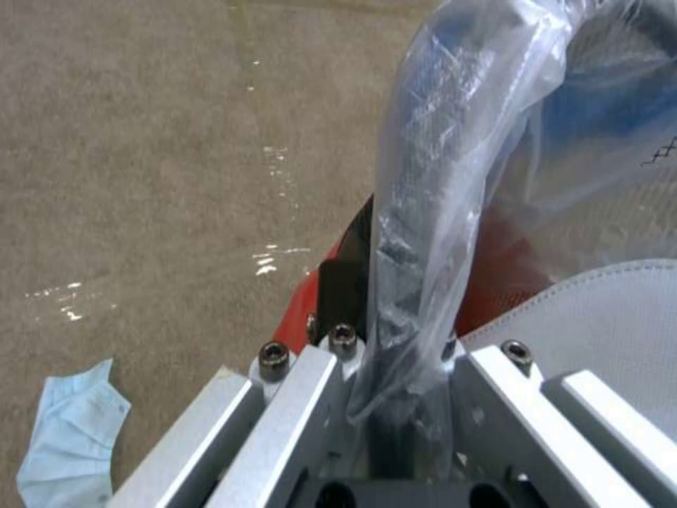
Prompt: Let me know the depth of the spot at pixel (154, 120).
A: 62cm
B: 12cm
C: 36cm
D: 21cm
Response: A

Prompt: What's the depth to the blue mask seen at (70, 431)?
A: 78cm
B: 53cm
C: 35cm
D: 24cm
Response: C

Prompt: Tell me the distance between the camera and the spot at pixel (125, 185).
A: 100cm
B: 55cm
Response: B

